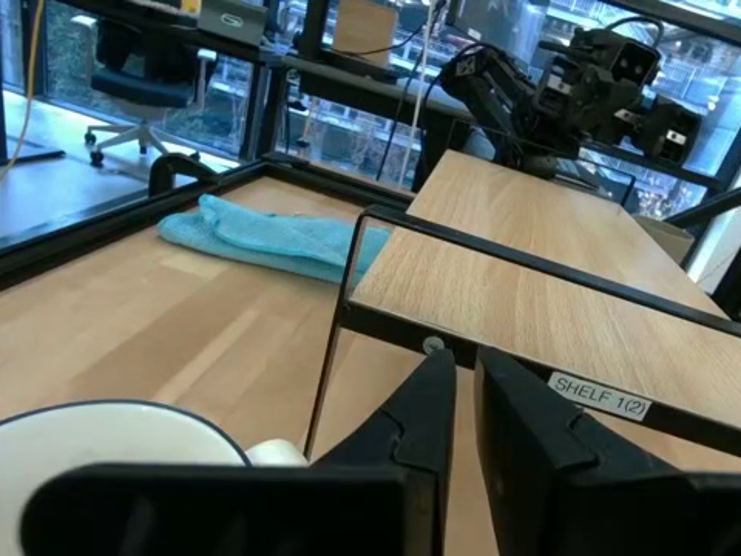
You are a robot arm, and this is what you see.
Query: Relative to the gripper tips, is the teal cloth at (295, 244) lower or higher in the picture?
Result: In the picture, the teal cloth at (295, 244) appears higher than the gripper tips.
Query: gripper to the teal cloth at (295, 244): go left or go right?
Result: From what I can see, left.
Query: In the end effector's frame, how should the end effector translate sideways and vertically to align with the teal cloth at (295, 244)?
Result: The gripper should go 130 millimetres left and 75 millimetres down.
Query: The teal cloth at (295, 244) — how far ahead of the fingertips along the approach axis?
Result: Approx. 372 millimetres.
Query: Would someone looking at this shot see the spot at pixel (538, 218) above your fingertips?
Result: Yes.
